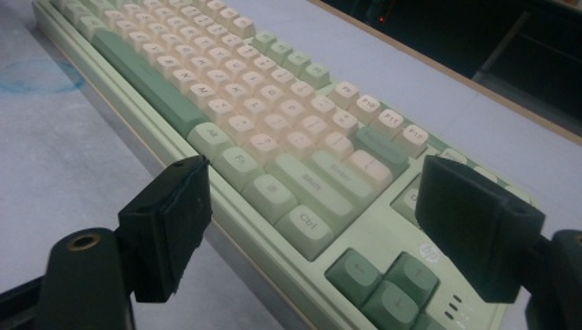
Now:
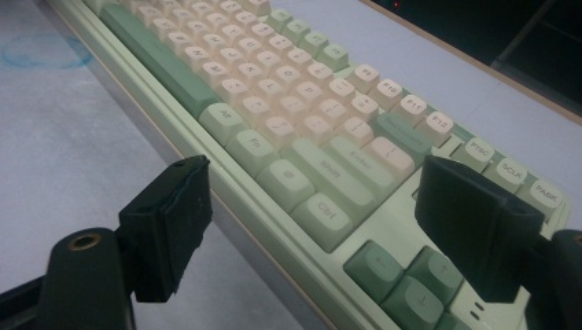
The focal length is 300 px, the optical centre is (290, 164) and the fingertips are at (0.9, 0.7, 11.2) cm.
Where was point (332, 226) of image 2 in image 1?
[314, 236]
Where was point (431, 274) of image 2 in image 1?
[407, 278]
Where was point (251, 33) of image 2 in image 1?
[237, 55]
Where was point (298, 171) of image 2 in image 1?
[281, 185]
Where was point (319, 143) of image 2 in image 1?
[301, 158]
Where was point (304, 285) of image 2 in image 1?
[288, 293]
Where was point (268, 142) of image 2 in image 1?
[253, 158]
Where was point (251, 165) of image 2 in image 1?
[237, 180]
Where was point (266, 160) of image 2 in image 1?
[251, 175]
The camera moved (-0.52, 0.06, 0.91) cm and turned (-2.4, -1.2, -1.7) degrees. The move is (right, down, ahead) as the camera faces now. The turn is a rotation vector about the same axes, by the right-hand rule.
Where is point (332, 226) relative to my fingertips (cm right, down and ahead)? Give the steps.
Match in image 1: (314, 236)
Lens distortion: small
Without the rotation = (314, 236) rotated by (2.4, 1.2, 1.7) degrees = (318, 224)
Parallax in x = 318 − 332 = -14 px
Pixels from centre = 318 − 290 = 28 px
Depth = (focal length × move right − pixels from centre × move ahead) ÷ parallax = (300 × (-0.52) − 28 × 0.91) ÷ (-14) = (-156 − 25.48) ÷ (-14) = -181.48 ÷ (-14) = 13.0 cm
Right of the camera = (x − centre x) × depth ÷ focal length = (332 − 290) × 13.0 ÷ 300 = 1.8 cm
Down from the camera = (y − centre y) × depth ÷ focal length = (226 − 164) × 13.0 ÷ 300 = 2.7 cm
Offset = (right, down, depth) − fingertips = (1.8, 2.7, 13.0) − (0.9, 0.7, 11.2) = (0.9, 2.0, 1.8) cm
Is that point where the fingertips would close? no
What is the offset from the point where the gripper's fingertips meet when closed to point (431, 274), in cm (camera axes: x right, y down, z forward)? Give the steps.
Match in image 1: (407, 278)
Lens distortion: small
Without the rotation = (407, 278) rotated by (2.4, 1.2, 1.7) degrees = (409, 268)
Parallax in x = 409 − 431 = -22 px
Pixels from centre = 409 − 290 = 119 px
Depth = (focal length × move right − pixels from centre × move ahead) ÷ parallax = (300 × (-0.52) − 119 × 0.91) ÷ (-22) = (-156 − 108.29) ÷ (-22) = -264.29 ÷ (-22) = 12.0 cm
Right of the camera = (x − centre x) × depth ÷ focal length = (431 − 290) × 12.0 ÷ 300 = 5.6 cm
Down from the camera = (y − centre y) × depth ÷ focal length = (274 − 164) × 12.0 ÷ 300 = 4.4 cm
Offset = (right, down, depth) − fingertips = (5.6, 4.4, 12.0) − (0.9, 0.7, 11.2) = (4.7, 3.7, 0.8) cm
Is that point where the fingertips would close? no
